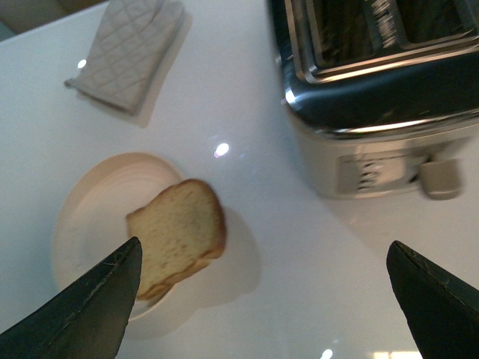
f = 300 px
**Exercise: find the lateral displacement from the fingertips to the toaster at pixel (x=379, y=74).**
right 7.8 centimeters

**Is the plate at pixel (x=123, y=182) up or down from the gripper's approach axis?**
down

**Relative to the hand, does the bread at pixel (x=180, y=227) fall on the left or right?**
left

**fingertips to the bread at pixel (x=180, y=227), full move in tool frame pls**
left 7.6 centimeters, down 14.5 centimeters, forward 19.2 centimeters

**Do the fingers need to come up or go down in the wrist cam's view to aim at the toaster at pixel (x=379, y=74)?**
up

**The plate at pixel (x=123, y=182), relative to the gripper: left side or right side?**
left

